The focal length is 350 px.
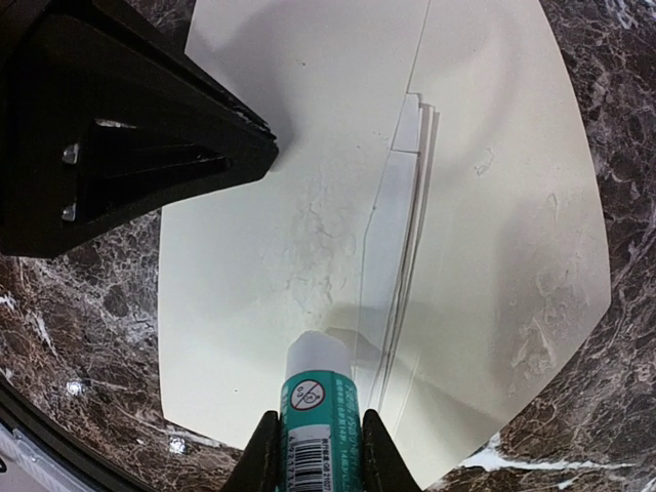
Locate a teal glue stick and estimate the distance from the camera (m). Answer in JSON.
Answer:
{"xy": [320, 405], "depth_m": 0.082}

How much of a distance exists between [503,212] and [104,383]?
210mm

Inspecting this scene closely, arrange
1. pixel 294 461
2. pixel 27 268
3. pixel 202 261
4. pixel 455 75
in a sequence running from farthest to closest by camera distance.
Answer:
pixel 27 268
pixel 202 261
pixel 455 75
pixel 294 461

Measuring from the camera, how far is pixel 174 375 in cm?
14.7

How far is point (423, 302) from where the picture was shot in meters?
0.119

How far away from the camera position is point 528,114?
0.329 ft

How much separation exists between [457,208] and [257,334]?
0.087 m

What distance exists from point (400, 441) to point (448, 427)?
2.1cm

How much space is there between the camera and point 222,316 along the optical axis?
0.135 m

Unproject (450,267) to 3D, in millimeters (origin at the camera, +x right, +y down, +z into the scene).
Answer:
(45, 7, 115)

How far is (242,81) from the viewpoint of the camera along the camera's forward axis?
0.388 feet

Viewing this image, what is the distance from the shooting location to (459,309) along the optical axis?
0.117m

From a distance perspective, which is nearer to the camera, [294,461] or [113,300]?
[294,461]

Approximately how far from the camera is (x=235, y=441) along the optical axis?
14.7cm

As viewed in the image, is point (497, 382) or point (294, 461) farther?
point (497, 382)

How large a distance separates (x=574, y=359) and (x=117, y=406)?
229 millimetres

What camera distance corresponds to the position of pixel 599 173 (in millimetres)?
100

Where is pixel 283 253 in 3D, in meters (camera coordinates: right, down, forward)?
(-0.012, 0.003, 0.125)
